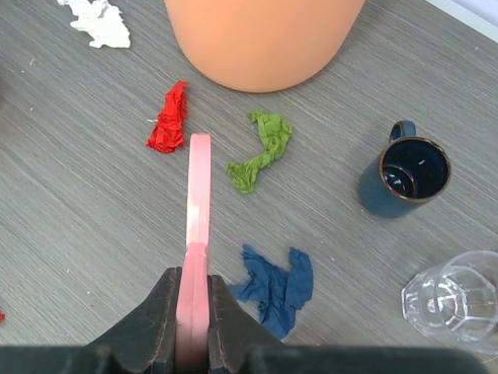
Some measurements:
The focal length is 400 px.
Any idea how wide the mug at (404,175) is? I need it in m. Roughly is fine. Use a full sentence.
In reality, the mug at (404,175) is 0.07 metres wide.
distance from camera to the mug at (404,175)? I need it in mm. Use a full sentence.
The estimated depth of the mug at (404,175) from the camera is 413 millimetres.
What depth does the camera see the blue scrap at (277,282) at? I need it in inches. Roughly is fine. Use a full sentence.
Looking through the camera, the blue scrap at (277,282) is about 16 inches away.
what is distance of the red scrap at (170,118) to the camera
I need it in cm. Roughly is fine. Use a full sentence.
From the viewpoint of this photo, the red scrap at (170,118) is 45 centimetres away.
